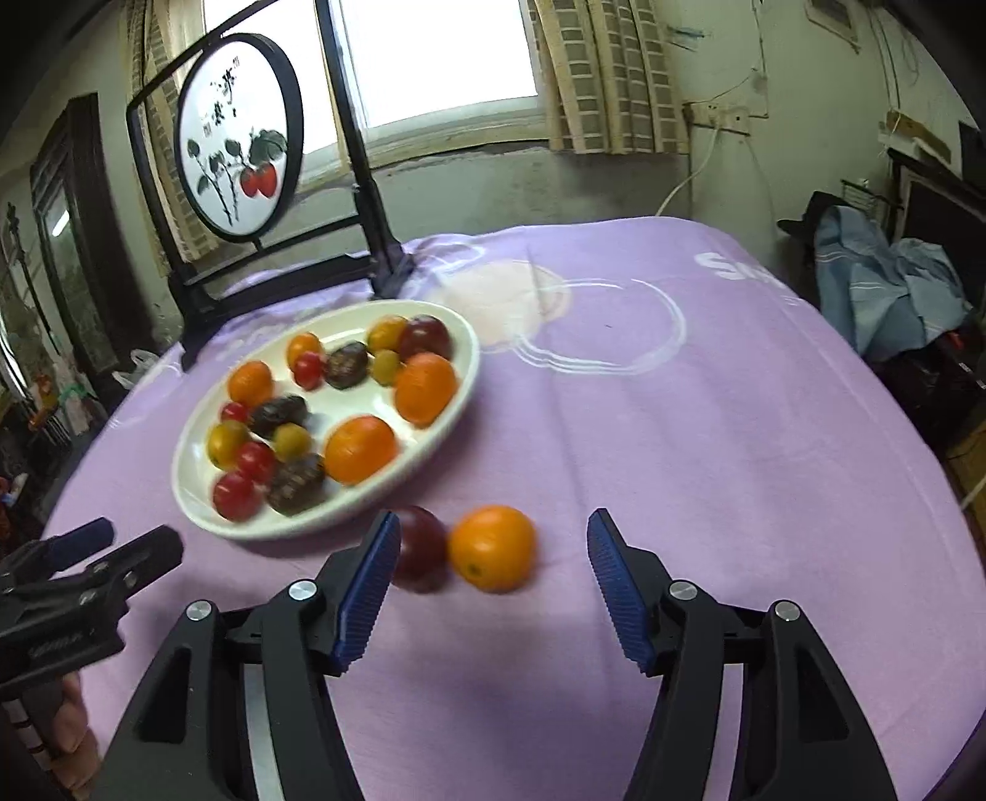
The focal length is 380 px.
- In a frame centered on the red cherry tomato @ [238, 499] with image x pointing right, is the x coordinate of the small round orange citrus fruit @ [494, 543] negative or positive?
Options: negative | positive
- positive
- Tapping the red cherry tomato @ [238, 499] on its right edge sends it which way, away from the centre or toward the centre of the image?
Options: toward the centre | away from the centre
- away from the centre
